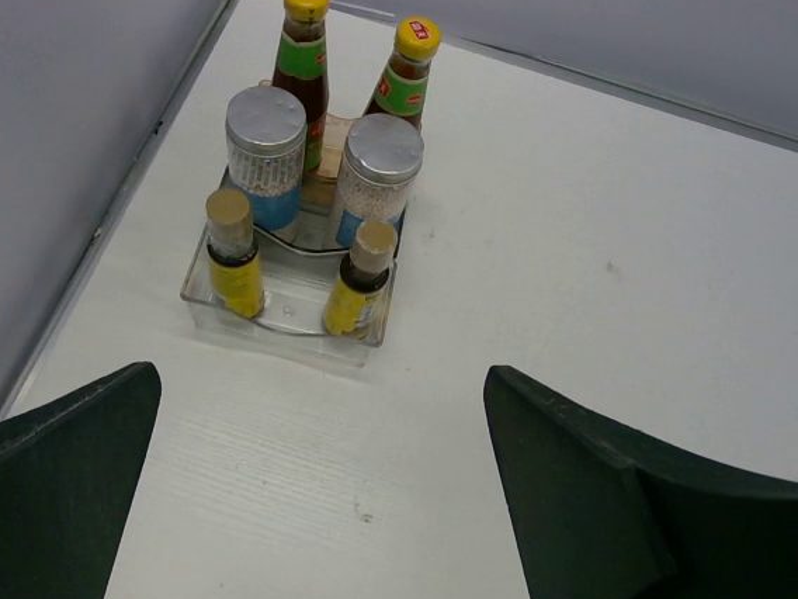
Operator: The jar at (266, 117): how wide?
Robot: 5.5 cm
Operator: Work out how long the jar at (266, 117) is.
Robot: 11.6 cm
